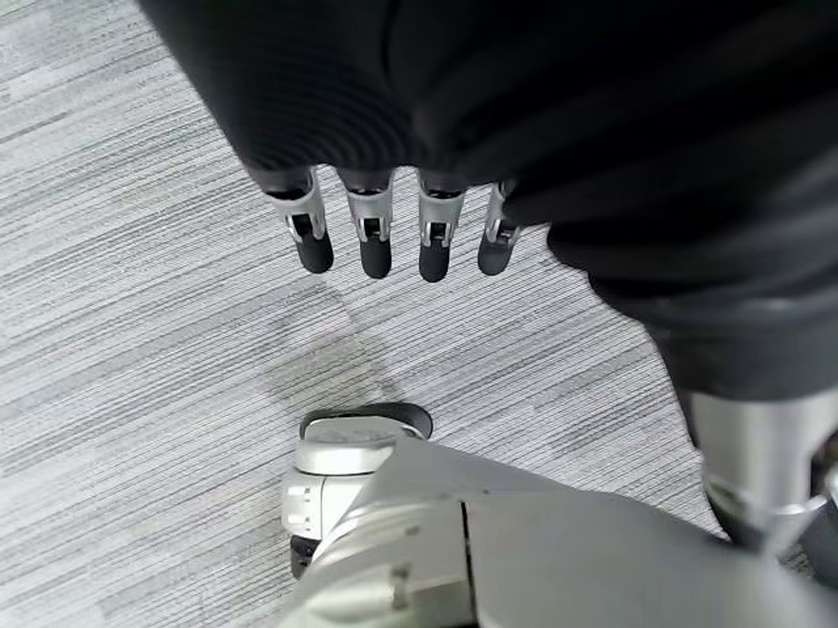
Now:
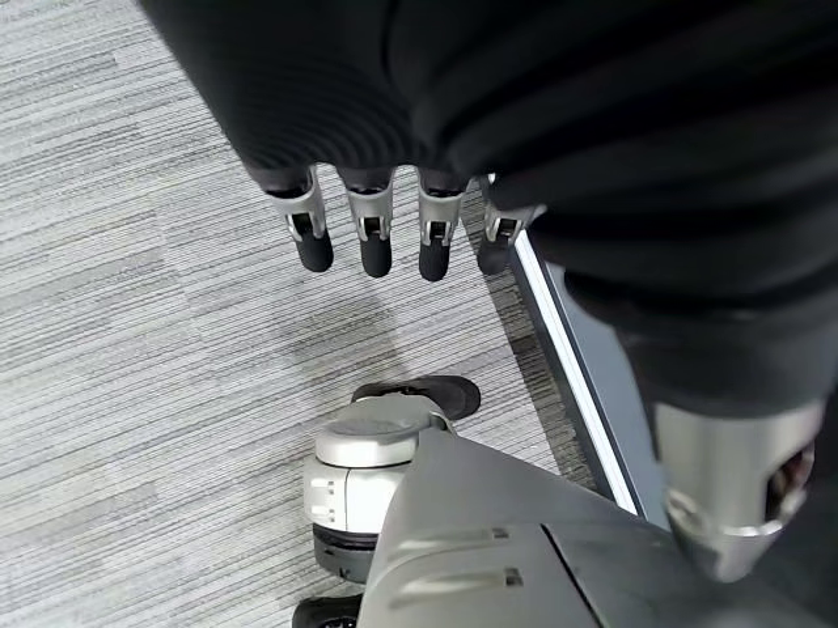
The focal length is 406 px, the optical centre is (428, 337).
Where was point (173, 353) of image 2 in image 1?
[342, 368]
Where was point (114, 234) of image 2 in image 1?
[280, 262]
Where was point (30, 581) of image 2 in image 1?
[222, 600]
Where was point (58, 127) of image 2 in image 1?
[220, 169]
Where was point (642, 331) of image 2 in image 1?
on the gripper
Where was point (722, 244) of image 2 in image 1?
on the gripper
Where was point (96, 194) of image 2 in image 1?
[261, 227]
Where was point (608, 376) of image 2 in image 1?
hidden
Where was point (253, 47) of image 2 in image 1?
on the gripper
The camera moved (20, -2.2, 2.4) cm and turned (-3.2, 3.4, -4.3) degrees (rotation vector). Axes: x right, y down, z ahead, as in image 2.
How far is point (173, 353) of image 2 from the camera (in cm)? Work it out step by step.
Same point in image 1: (342, 368)
Lens distortion: small
Without the rotation = (342, 368) rotated by (3.2, -3.4, 4.3) degrees = (315, 338)
Shift in x = 315 − 173 = 142 px
Pixels from centre = 315 − 428 = -113 px
Depth = (focal length × move right − pixels from centre × move ahead) / shift = (406 × 20 − (-113) × 2.4) / 142 = (8120 − (-271.2)) / 142 = 8391.2 / 142 = 59.1 cm
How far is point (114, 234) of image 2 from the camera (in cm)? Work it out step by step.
Same point in image 1: (280, 262)
Lens distortion: small
Without the rotation = (280, 262) rotated by (3.2, -3.4, 4.3) degrees = (257, 224)
Shift in x = 257 − 114 = 143 px
Pixels from centre = 257 − 428 = -171 px
Depth = (focal length × move right − pixels from centre × move ahead) / shift = (406 × 20 − (-171) × 2.4) / 143 = (8120 − (-410.4)) / 143 = 8530.4 / 143 = 59.7 cm
